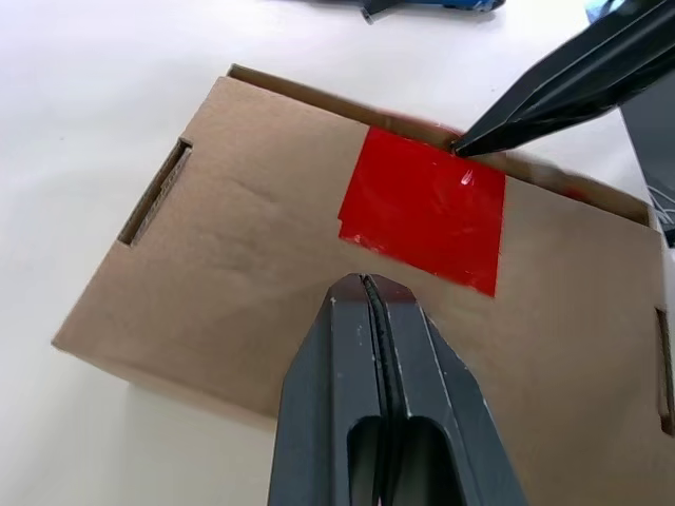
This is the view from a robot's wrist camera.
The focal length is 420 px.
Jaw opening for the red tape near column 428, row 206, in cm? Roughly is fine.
Roughly 4 centimetres.

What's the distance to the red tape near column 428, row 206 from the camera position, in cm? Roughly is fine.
Somewhere near 12 centimetres.

